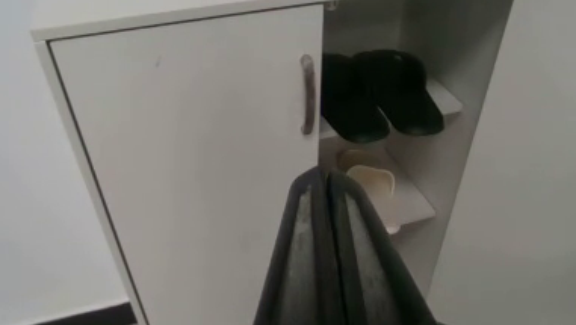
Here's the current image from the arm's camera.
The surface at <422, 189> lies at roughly 86.5 centimeters from the camera.
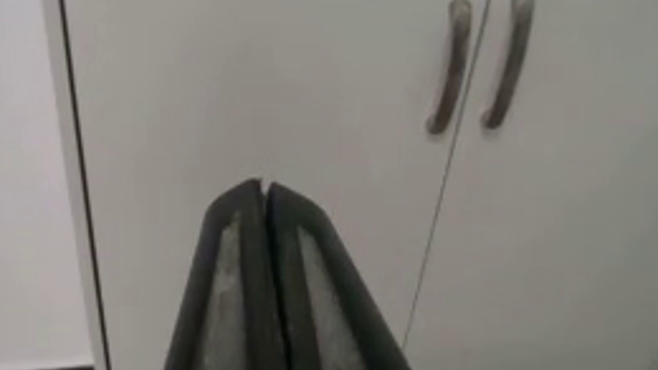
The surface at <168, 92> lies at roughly 48.7 centimeters from the camera.
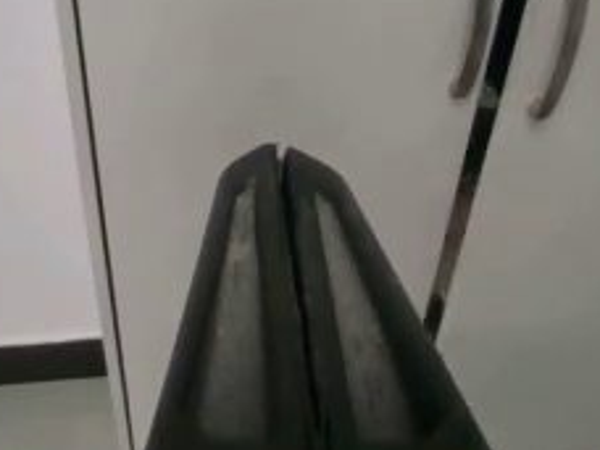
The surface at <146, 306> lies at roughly 62.2 centimeters from the camera.
